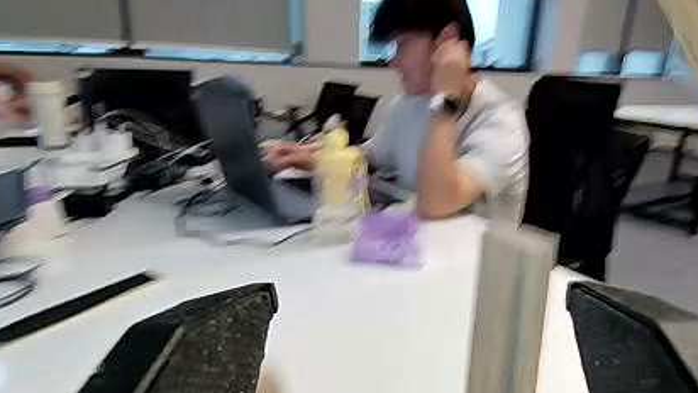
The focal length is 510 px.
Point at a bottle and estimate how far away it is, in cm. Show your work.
Location: (339, 161)
Opposite edges: (315, 183), (364, 184)
Apparent span = sqrt((364 - 315)^2 + (184 - 183)^2) = 49 px
Real span: about 8.1 cm
Depth = focal length * real span / apparent span = 510 * 8.1 / 49 = 84.3 cm
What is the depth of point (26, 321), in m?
0.592
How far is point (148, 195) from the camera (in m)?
1.055
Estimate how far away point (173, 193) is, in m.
1.074
